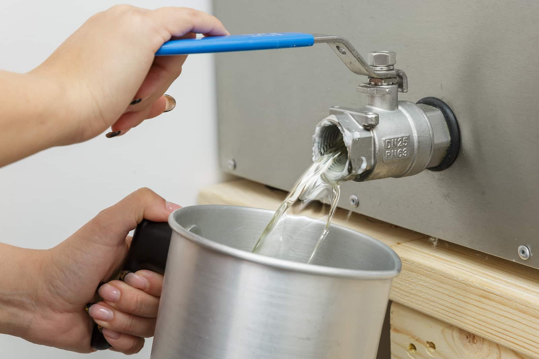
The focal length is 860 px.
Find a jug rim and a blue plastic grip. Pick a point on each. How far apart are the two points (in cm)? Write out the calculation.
Jug rim: at (288, 262), depth ≈ 44.6 cm
Blue plastic grip: at (236, 43), depth ≈ 47.6 cm
Offset across the image ≈ 12.3 cm
Depth offset = 47.6 - 44.6 = 3.0 cm
Distance = sqrt(offset across the image^2 + depth offset^2) = sqrt(12.3^2 + 3.0^2) = 12.7 cm
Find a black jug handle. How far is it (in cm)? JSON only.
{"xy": [141, 259], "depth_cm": 60.6}
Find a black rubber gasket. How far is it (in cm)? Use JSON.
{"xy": [451, 131], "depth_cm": 57.3}
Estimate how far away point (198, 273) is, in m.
0.475
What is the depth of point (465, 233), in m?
0.584
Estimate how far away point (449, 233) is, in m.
0.595
